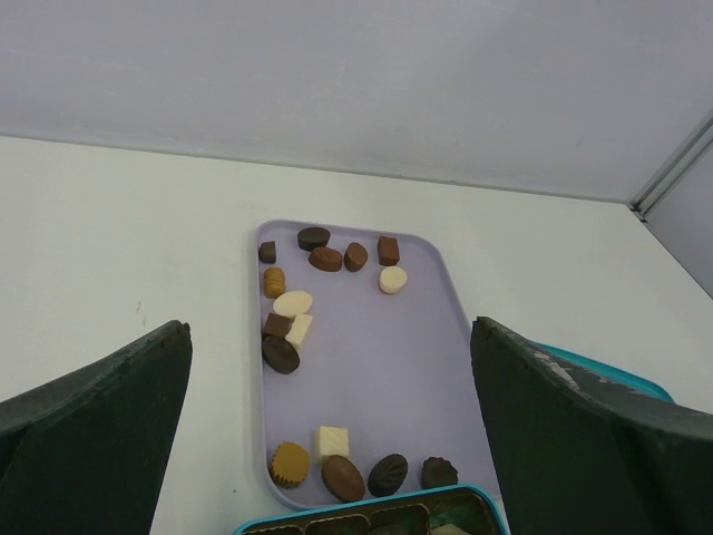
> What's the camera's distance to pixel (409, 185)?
27 inches.
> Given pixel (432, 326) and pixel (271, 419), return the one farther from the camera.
Pixel (432, 326), it's more distant.
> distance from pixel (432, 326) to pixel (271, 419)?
Roughly 8 inches in a straight line.
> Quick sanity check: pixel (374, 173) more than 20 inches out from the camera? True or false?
True.
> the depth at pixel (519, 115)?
Depth: 28 inches.
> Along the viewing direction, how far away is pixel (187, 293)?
The camera is 17 inches from pixel (187, 293).
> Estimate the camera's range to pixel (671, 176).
Its depth is about 34 inches.
